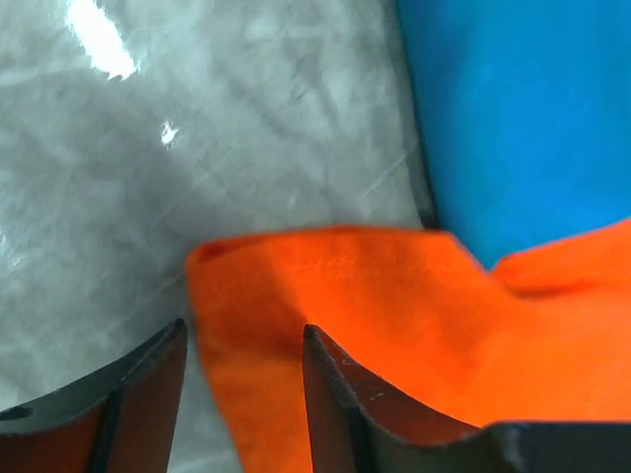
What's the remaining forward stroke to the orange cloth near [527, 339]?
1.1 cm.
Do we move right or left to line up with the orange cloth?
Right.
